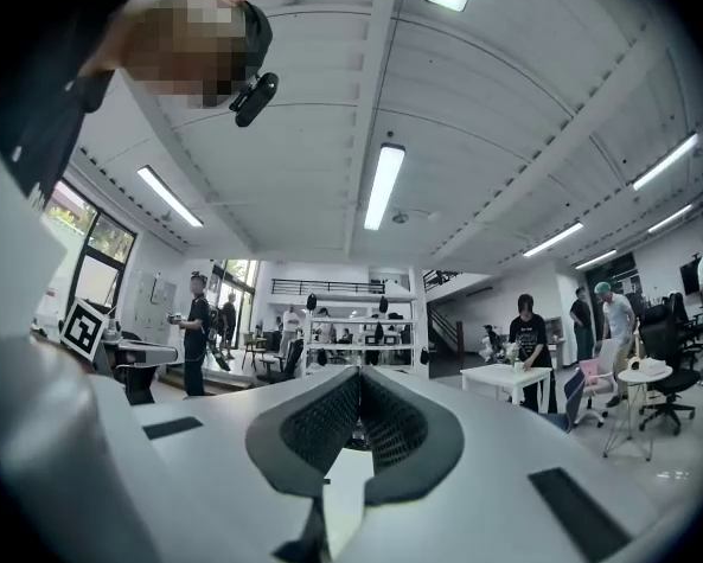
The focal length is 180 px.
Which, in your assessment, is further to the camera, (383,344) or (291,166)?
(383,344)

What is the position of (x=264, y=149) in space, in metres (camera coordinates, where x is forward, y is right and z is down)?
(1.502, -0.896, -1.332)

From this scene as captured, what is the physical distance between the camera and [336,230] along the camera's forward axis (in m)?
3.03

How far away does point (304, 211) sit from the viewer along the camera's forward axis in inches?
99.02

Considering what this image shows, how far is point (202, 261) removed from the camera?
4.14 meters

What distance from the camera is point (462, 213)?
233.4cm

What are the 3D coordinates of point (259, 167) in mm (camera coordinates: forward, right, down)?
(1713, -1052, -1272)

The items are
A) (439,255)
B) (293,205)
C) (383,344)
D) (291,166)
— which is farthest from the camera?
(439,255)

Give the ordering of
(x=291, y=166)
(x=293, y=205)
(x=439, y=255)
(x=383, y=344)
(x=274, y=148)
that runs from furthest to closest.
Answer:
(x=439, y=255), (x=383, y=344), (x=293, y=205), (x=291, y=166), (x=274, y=148)

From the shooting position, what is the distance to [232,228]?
2642 mm

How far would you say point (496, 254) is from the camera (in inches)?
130.51

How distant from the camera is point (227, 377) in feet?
9.23

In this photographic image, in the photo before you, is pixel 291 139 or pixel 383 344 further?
pixel 383 344

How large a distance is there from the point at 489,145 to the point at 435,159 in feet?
1.90

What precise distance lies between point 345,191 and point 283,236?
5.328 feet

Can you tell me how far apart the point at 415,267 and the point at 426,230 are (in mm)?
958

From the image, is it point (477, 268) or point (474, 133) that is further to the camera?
point (477, 268)

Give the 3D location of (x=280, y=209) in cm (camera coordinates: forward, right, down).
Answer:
(245.1, -104.8, -105.5)

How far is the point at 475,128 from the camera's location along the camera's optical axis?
111.8 centimetres

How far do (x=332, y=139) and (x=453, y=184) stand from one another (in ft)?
4.86

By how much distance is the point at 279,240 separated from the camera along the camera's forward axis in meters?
3.33

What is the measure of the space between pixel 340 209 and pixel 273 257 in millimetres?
2025

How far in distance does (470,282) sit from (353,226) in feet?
11.80
